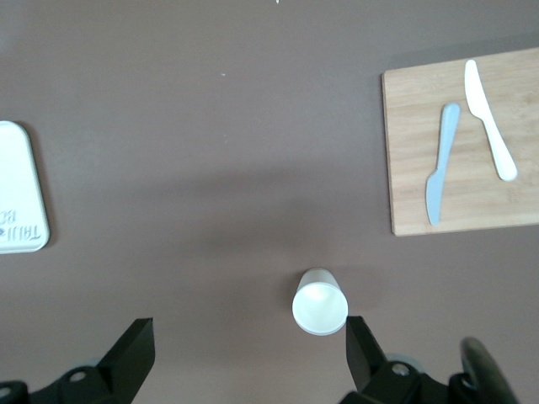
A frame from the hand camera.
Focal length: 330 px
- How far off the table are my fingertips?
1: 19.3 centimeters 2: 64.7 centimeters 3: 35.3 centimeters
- 3
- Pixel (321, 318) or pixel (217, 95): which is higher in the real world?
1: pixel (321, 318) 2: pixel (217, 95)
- 1
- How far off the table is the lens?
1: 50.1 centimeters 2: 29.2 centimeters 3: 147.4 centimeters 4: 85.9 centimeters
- 1
